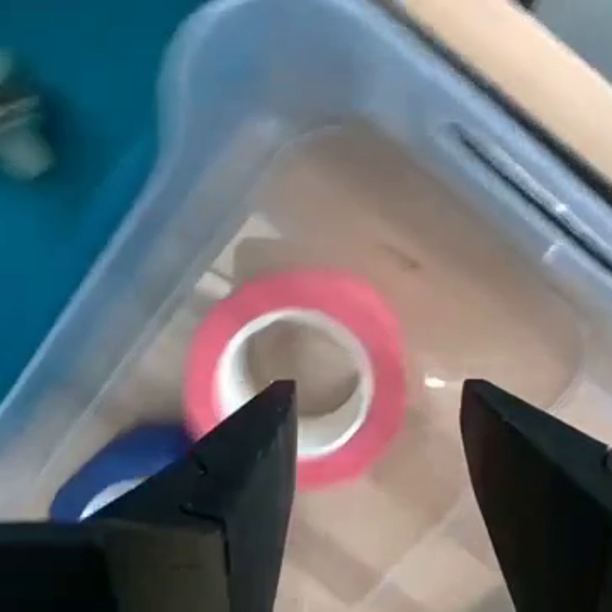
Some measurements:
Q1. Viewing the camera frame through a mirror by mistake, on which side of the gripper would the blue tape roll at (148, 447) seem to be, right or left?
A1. right

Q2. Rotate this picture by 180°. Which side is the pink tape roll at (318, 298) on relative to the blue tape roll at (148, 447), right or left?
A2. left

